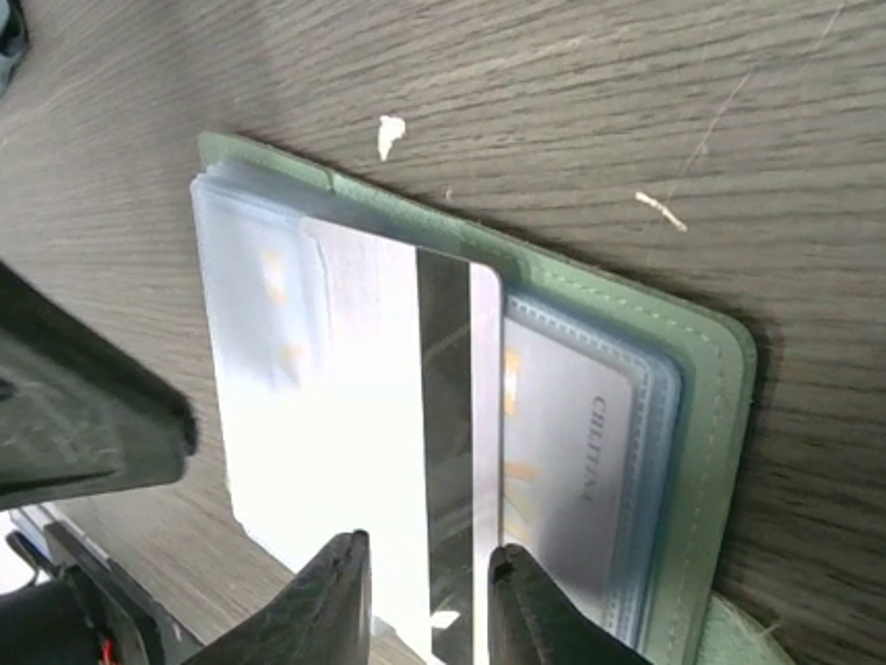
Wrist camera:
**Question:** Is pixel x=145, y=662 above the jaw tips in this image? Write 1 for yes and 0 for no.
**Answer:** 0

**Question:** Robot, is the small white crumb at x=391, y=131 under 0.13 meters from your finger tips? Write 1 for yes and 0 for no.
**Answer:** 1

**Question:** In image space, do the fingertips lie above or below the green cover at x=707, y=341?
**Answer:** below

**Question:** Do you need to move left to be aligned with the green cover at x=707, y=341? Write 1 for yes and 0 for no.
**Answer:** 0

